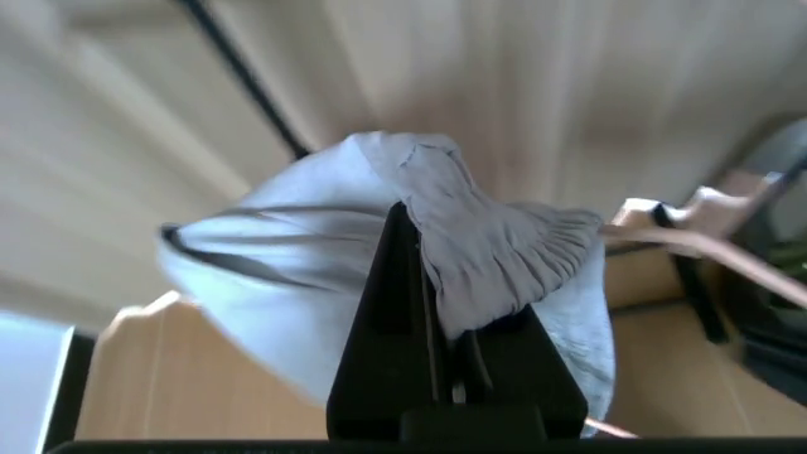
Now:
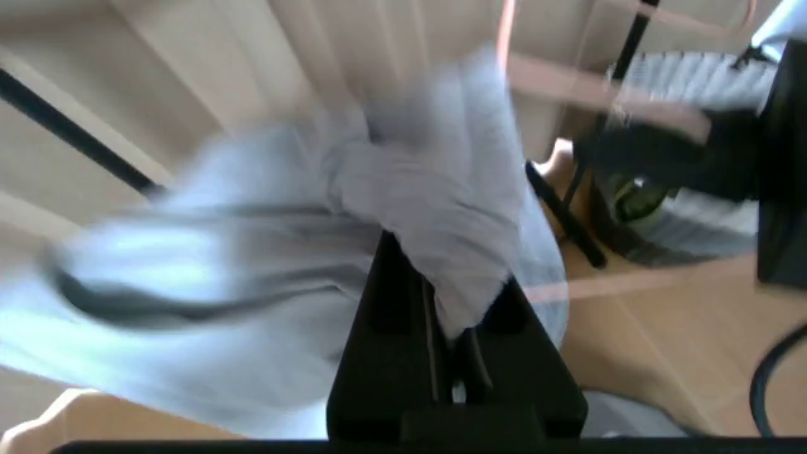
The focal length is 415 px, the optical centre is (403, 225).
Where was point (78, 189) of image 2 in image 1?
[232, 126]
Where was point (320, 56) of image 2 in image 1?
[487, 44]
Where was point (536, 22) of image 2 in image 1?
[742, 47]
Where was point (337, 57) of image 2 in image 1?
[503, 48]
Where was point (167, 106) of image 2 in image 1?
[327, 66]
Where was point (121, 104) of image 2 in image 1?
[290, 56]
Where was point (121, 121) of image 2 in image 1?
[285, 73]
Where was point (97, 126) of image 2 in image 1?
[265, 74]
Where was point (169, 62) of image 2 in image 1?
[341, 24]
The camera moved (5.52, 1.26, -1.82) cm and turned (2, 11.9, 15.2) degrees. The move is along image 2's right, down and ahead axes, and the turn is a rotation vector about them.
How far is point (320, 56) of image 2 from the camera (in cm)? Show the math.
Same point in image 1: (487, 44)
Lens distortion: small
Without the rotation = (487, 44) rotated by (-2, -11.9, -15.2) degrees = (353, 58)
Shift in x = 353 - 320 = 33 px
Pixels from centre = 353 - 403 = -50 px
Depth = (focal length * move right - pixels from centre * move ahead) / shift = (415 * 5.52 - (-50) * (-1.82)) / 33 = (2290.8 - 91) / 33 = 2199.8 / 33 = 66.7 cm
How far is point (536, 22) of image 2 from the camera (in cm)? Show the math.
Same point in image 1: (742, 47)
Lens distortion: small
Without the rotation = (742, 47) rotated by (-2, -11.9, -15.2) degrees = (568, 22)
Shift in x = 568 - 536 = 32 px
Pixels from centre = 568 - 403 = 165 px
Depth = (focal length * move right - pixels from centre * move ahead) / shift = (415 * 5.52 - 165 * (-1.82)) / 32 = (2290.8 - (-300.3)) / 32 = 2591.1 / 32 = 81.0 cm
